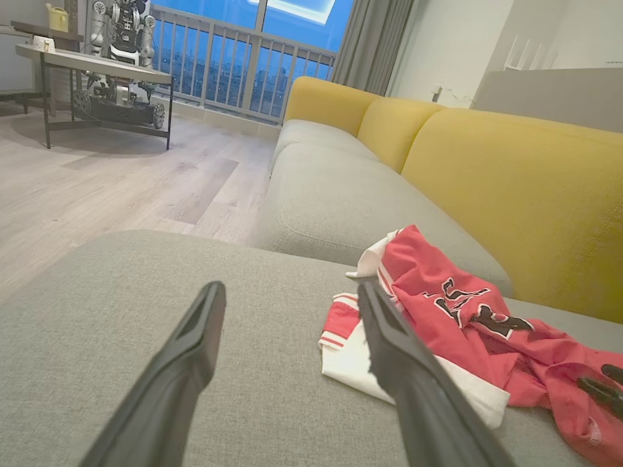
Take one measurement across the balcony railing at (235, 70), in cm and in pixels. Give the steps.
Physical size ~ 74.6 cm
Endpoints: (225, 110), (245, 31)
Size in pixels = sqrt((245 - 225)**2 + (110 - 31)**2) = 81 px
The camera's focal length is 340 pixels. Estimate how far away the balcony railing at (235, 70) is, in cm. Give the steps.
Distance from the camera = focal length * physical size / size in pixels = 340 * 74.6 / 81 = 313.1 cm
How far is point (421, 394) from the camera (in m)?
0.07
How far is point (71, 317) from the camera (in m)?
0.29
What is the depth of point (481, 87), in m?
1.58
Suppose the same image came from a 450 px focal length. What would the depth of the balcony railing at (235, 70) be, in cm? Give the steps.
Distance from the camera = focal length * physical size / size in pixels = 450 * 74.6 / 81 = 414.4 cm
